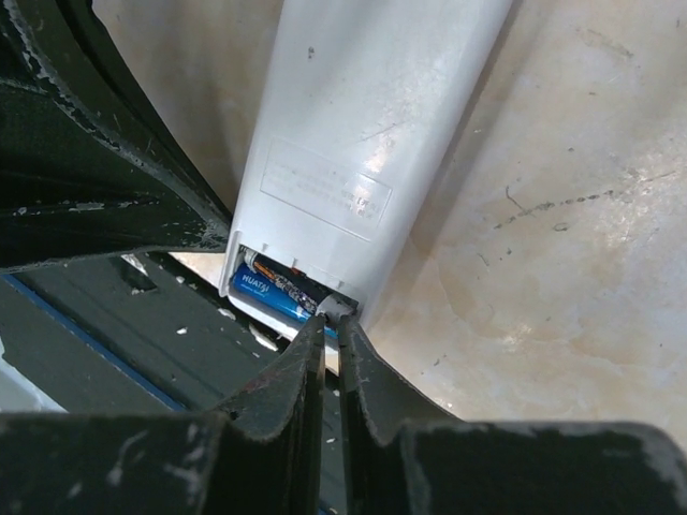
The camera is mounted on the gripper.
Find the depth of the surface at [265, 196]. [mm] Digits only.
144
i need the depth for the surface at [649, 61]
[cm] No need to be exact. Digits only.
11
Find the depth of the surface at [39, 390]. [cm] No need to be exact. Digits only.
24
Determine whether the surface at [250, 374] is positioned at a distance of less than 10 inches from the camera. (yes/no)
yes
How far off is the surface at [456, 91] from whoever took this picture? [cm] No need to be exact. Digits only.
11
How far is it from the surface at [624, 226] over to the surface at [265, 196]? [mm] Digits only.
104
